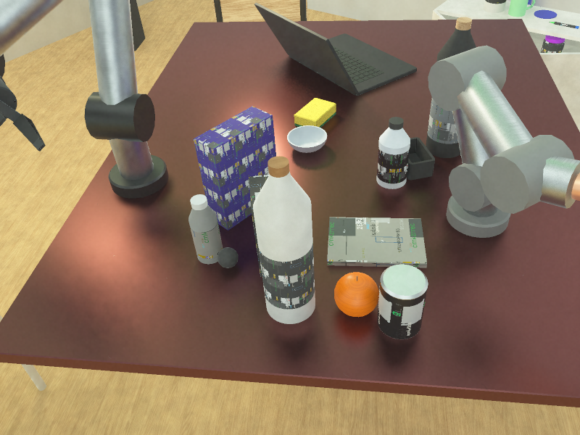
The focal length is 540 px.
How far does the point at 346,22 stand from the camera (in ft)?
6.259

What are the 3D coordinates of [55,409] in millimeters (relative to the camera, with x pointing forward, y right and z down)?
(1820, -793, 651)

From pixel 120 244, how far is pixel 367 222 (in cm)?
50.9

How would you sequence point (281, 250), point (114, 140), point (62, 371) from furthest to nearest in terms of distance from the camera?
point (62, 371) > point (114, 140) > point (281, 250)

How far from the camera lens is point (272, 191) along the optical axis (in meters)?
0.769

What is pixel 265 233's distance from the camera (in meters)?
0.801

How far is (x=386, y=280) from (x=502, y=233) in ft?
1.164

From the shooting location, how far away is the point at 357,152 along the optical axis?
1.305m

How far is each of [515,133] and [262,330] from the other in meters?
0.521

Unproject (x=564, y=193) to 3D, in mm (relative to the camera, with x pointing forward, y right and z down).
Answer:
(759, 387, -33)

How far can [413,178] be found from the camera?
1210 mm

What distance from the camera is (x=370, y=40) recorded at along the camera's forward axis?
178.2 centimetres

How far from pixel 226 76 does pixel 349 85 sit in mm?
398

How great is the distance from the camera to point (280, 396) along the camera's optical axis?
71.16 inches

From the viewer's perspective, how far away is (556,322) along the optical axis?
0.901 meters

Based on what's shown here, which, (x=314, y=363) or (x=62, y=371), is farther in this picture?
(x=62, y=371)

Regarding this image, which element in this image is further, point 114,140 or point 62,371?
point 62,371

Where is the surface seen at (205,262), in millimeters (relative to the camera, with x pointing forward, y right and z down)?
(1049, -165, 88)

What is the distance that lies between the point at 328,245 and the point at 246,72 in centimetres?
81.3

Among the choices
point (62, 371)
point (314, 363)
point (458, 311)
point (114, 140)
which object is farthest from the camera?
point (62, 371)

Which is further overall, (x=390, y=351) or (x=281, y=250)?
(x=390, y=351)

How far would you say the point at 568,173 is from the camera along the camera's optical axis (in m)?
0.755

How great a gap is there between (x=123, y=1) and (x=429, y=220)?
749 millimetres
